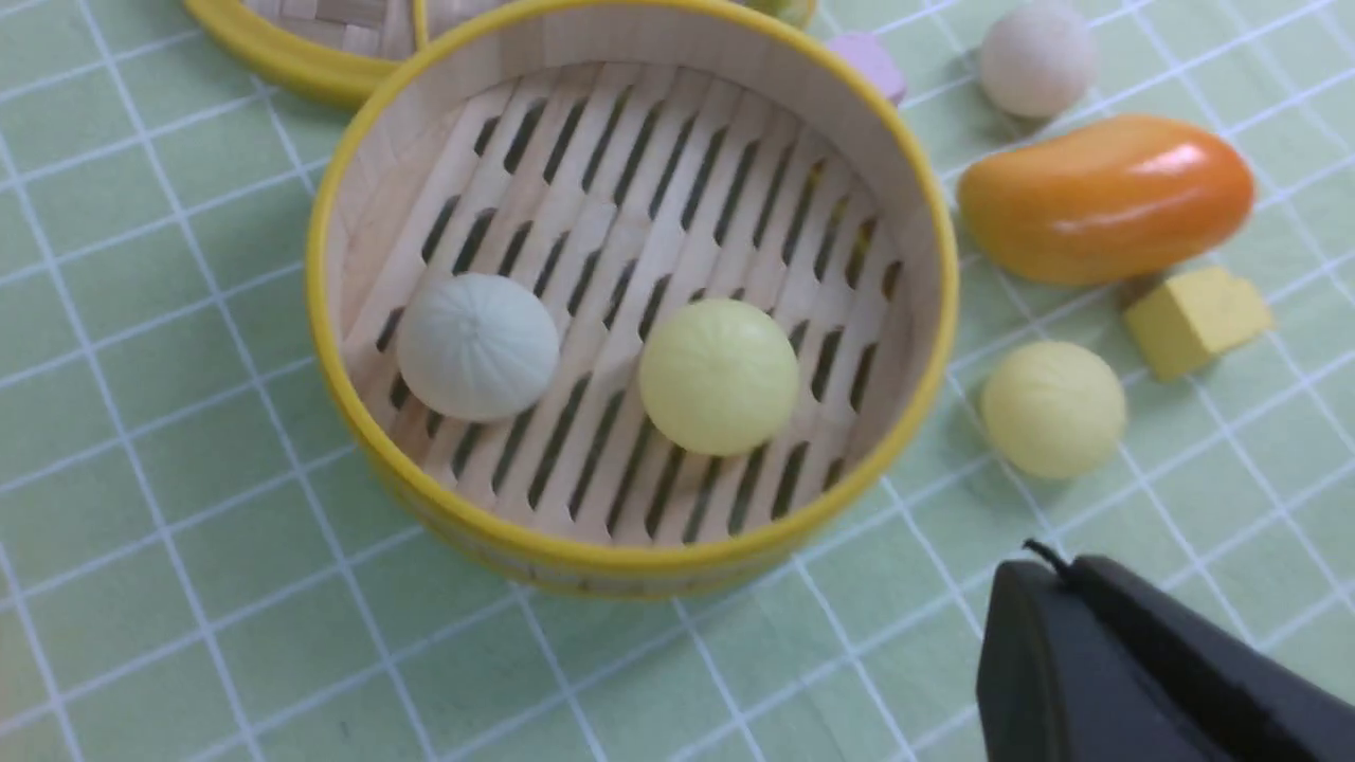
Q: What's the camera depth reading for the yellow bun at pixel <1051, 405>? No need to be exact.
A: Roughly 0.35 m
Q: open gripper how much for the yellow bun at pixel <1051, 405>? No need to be exact.
A: Roughly 0.05 m
